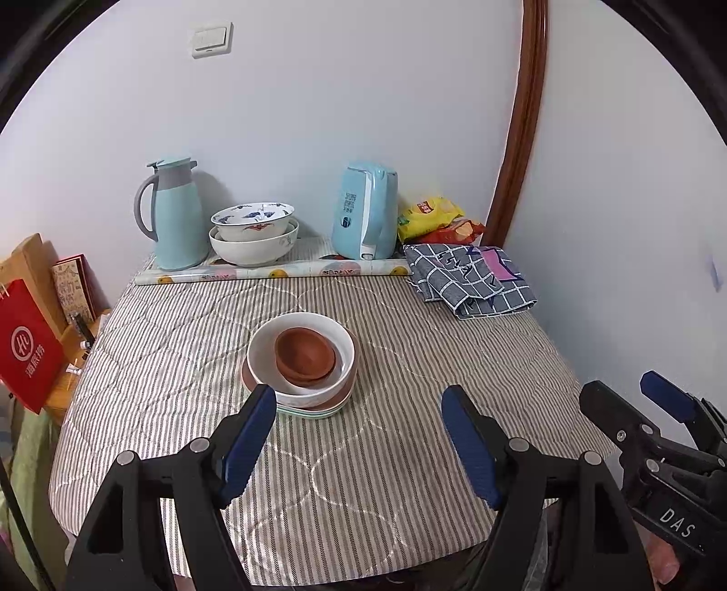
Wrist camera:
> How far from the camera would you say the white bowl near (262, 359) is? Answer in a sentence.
Seen from the camera, the white bowl near (262, 359) lies at a depth of 307mm.
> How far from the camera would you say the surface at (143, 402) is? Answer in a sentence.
Seen from the camera, the surface at (143, 402) lies at a depth of 291mm.
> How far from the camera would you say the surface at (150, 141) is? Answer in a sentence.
Seen from the camera, the surface at (150, 141) lies at a depth of 426mm.
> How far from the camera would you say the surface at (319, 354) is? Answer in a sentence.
Seen from the camera, the surface at (319, 354) lies at a depth of 333mm.
